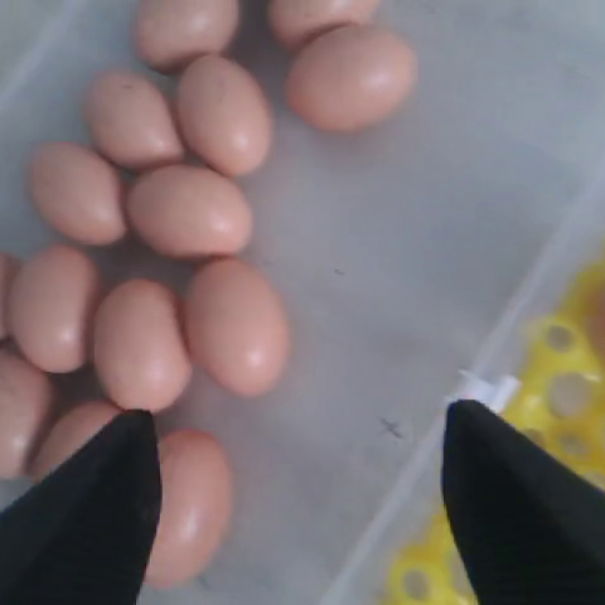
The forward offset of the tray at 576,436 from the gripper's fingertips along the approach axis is 0.083 m.
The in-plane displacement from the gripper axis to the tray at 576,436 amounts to 0.098 m to the right and 0.054 m down.
